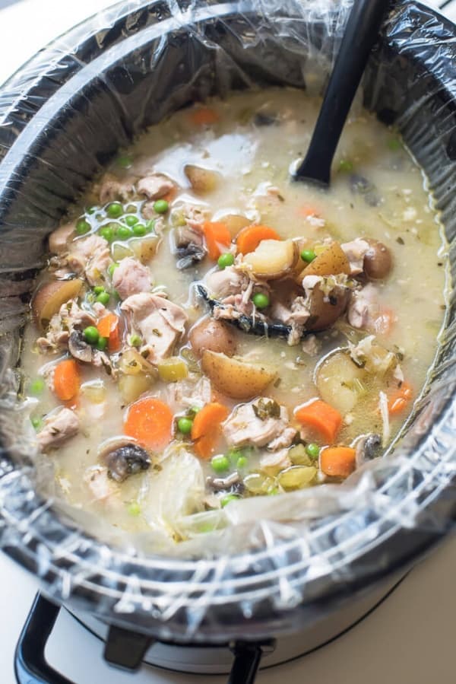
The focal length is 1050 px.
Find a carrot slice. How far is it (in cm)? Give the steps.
Pixel: (208, 428)
Endpoints: (200, 456), (216, 402)
Size in the image = sqrt((216 - 200)^2 + (456 - 402)^2) = 56 px
Actual size ≈ 3.1 cm
Depth = focal length * actual size / size in the image = 1050 * 3.1 / 56 = 58.1 cm
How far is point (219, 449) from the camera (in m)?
0.570
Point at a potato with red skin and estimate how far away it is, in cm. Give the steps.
Pixel: (53, 299)
Endpoints: (33, 318), (77, 278)
Size in the image = sqrt((77 - 33)^2 + (318 - 278)^2) = 59 px
Actual size ≈ 3.4 cm
Depth = focal length * actual size / size in the image = 1050 * 3.4 / 59 = 60.5 cm
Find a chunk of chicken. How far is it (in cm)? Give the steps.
Pixel: (258, 427)
Endpoints: (223, 424), (295, 430)
Size in the image = sqrt((295 - 223)^2 + (430 - 424)^2) = 72 px
Actual size ≈ 3.8 cm
Depth = focal length * actual size / size in the image = 1050 * 3.8 / 72 = 55.4 cm
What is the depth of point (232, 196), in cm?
64.6
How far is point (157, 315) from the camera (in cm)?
59.1
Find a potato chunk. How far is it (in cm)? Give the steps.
Pixel: (235, 375)
Endpoints: (201, 364), (267, 386)
Size in the image = sqrt((267 - 201)^2 + (386 - 364)^2) = 70 px
Actual size ≈ 3.8 cm
Depth = focal length * actual size / size in the image = 1050 * 3.8 / 70 = 57.0 cm
